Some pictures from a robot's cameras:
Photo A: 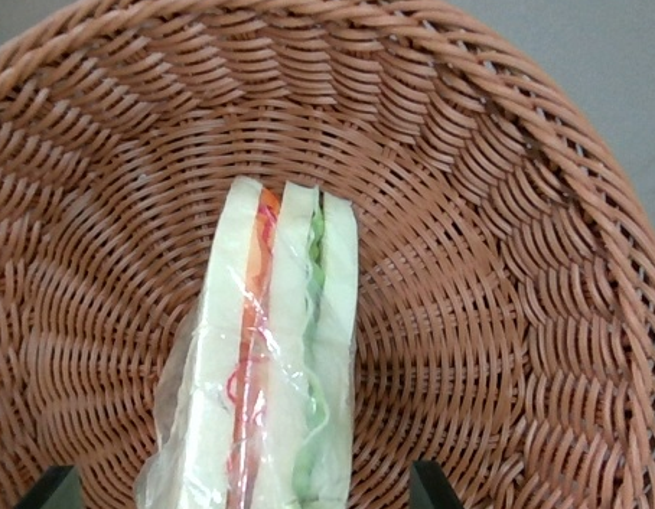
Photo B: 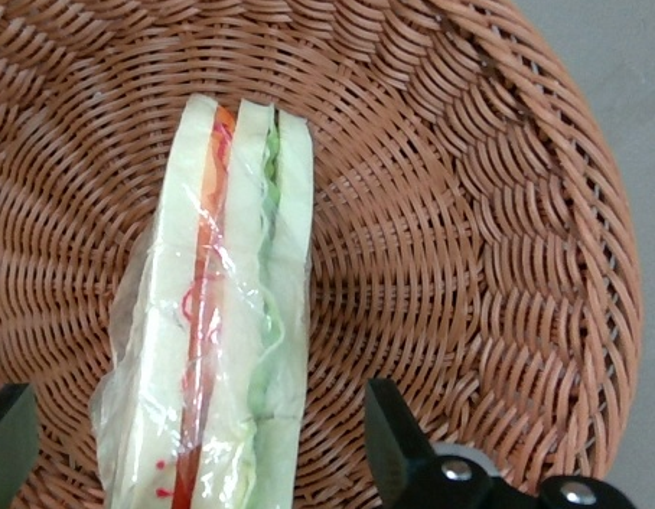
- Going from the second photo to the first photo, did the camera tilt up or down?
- up
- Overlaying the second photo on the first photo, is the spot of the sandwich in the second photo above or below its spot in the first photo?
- above
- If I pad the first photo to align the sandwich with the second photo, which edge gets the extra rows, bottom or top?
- bottom
